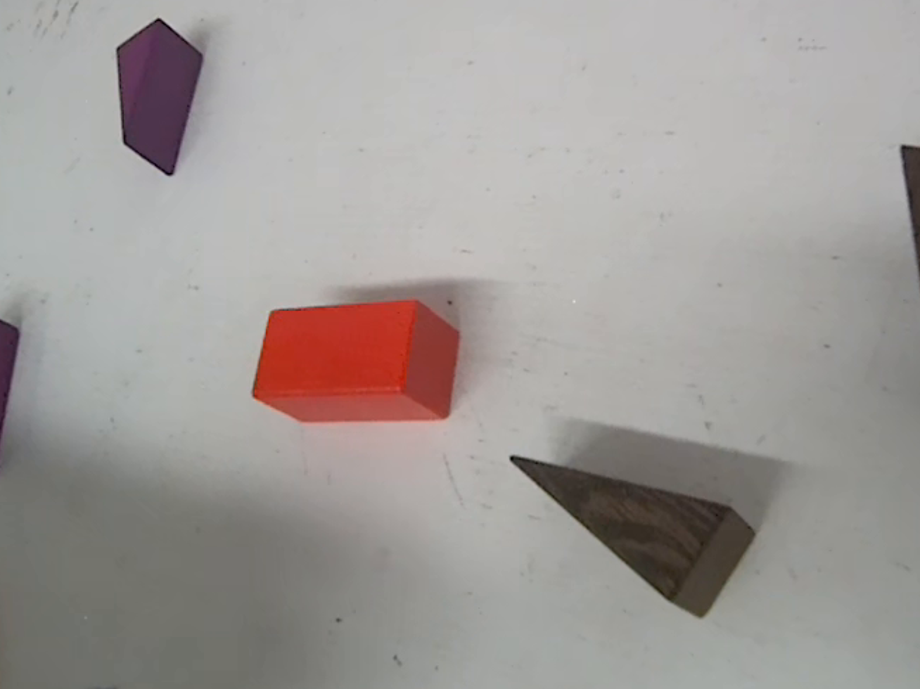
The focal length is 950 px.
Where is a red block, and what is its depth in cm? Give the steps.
Location: (365, 357)
Opposite edges: (260, 363), (457, 359)
Size in pixels = sqrt((457 - 260)^2 + (363 - 359)^2) = 197 px
Real size ≈ 6.6 cm
Distance from the camera = focal length * real size / size in pixels = 950 * 6.6 / 197 = 31.8 cm
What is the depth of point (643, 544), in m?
0.24
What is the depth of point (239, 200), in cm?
40.0
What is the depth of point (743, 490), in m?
0.26
